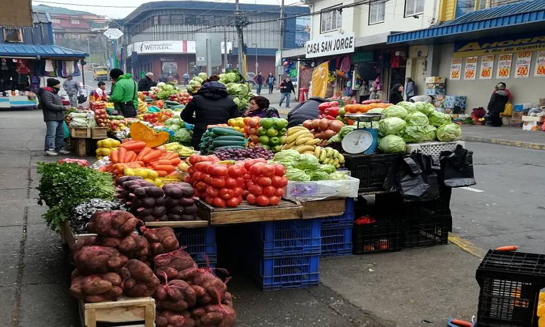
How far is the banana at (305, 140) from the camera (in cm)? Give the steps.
Edges: (295, 142), (313, 138)
True size ≈ 22.4 cm
Size in pixels = √((313 − 295)² + (142 − 138)²) = 18 px
Focal length ≈ 500 px
Depth = focal length × true size / size in pixels = 500 × 22.4 / 18 = 622.2 cm
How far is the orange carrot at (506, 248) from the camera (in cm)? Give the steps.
Edges: (494, 249), (518, 248)
True size ≈ 18.6 cm
Size in pixels = √((518 − 494)² + (249 − 248)²) = 24 px
Depth = focal length × true size / size in pixels = 500 × 18.6 / 24 = 387.5 cm
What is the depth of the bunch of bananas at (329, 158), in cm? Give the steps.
Edges: (313, 152), (345, 161)
True size ≈ 35.9 cm
Size in pixels = √((345 − 313)² + (161 − 152)²) = 33 px
Depth = focal length × true size / size in pixels = 500 × 35.9 / 33 = 543.9 cm
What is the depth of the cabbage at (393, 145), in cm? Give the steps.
Edges: (378, 144), (406, 144)
True size ≈ 31.4 cm
Size in pixels = 406 − 378 = 28 px
Depth = focal length × true size / size in pixels = 500 × 31.4 / 28 = 560.7 cm
